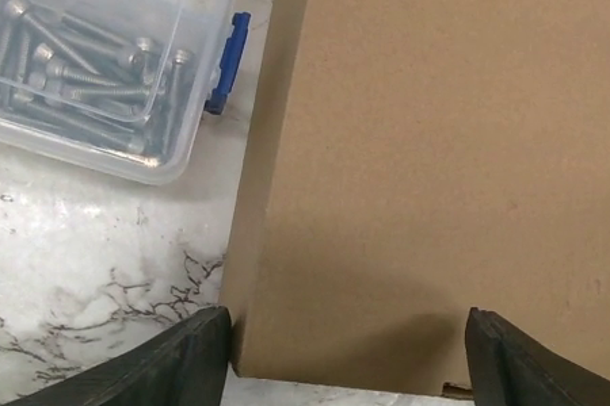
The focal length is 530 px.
> How far apart are the fingertips and the cardboard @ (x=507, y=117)? Use millimetres.
80 mm
> Can you confirm the blue latch lies to the right of the end effector? (Y/N)
N
> Estimate how far the box @ (x=79, y=35) sits to the left or right of the gripper tips. Use millimetres.
left: 89 mm
> gripper pushed 40 mm where it points... still short of the box @ (x=79, y=35)? (Y/N)
Y
> How far does the camera sit from the blue latch? Use millimetres.
156 mm
